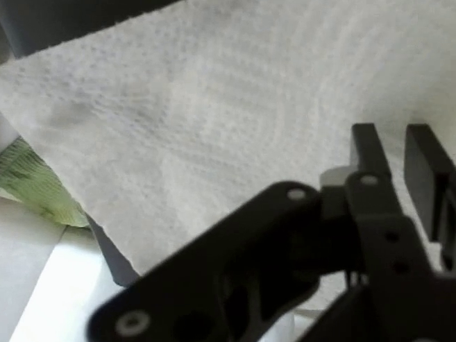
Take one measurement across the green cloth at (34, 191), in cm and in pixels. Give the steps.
Physical size ≈ 9.6 cm
Edge pixels: (0, 154), (64, 224)
Apparent size = √((64 − 0)² + (224 − 154)²) = 95 px
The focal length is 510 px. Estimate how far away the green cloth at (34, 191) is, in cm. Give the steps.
Distance = focal length × physical size ÷ apparent size = 510 × 9.6 ÷ 95 = 51.5 cm
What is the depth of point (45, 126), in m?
0.173
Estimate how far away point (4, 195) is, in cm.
51.1
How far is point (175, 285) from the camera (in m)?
0.091
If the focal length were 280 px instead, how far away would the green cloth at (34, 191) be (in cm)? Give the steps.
Distance = focal length × physical size ÷ apparent size = 280 × 9.6 ÷ 95 = 28.3 cm
